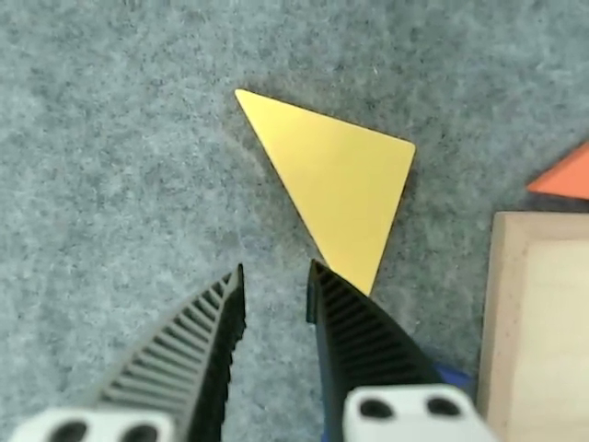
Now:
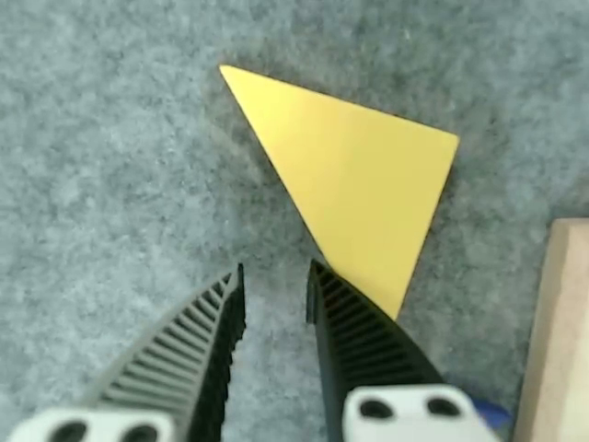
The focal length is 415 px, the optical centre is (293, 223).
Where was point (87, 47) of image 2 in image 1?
[136, 76]
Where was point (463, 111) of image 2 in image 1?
[420, 128]
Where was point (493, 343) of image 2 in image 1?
[453, 317]
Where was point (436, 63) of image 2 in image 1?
[398, 91]
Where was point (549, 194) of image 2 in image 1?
[491, 193]
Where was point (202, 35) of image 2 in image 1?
[222, 69]
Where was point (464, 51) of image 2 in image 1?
[418, 83]
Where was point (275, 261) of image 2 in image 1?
[274, 244]
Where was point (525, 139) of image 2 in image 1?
[469, 150]
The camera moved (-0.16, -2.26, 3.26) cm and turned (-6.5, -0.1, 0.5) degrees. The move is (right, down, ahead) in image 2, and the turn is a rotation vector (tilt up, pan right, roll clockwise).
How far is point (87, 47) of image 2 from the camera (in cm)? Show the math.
Same point in image 1: (136, 76)
Lens distortion: small
Corrected for the turn = (136, 76) rotated by (6.5, 0.1, -0.5) degrees = (128, 22)
Disparity in x = 128 - 87 = 41 px
Pixels from centre = 128 - 293 = -165 px
Depth = (focal length × move right - pixels from centre × move ahead) / disparity = (415 × (-0.16) - (-165) × 3.26) / 41 = (-66.4 - (-537.9)) / 41 = 471.5 / 41 = 11.5 cm
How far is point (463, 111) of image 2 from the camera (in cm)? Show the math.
Same point in image 1: (420, 128)
Lens distortion: small
Corrected for the turn = (420, 128) rotated by (6.5, 0.1, -0.5) degrees = (424, 76)
Disparity in x = 424 - 463 = -39 px
Pixels from centre = 424 - 293 = 131 px
Depth = (focal length × move right - pixels from centre × move ahead) / disparity = (415 × (-0.16) - 131 × 3.26) / (-39) = (-66.4 - 427.06) / (-39) = -493.46 / (-39) = 12.7 cm
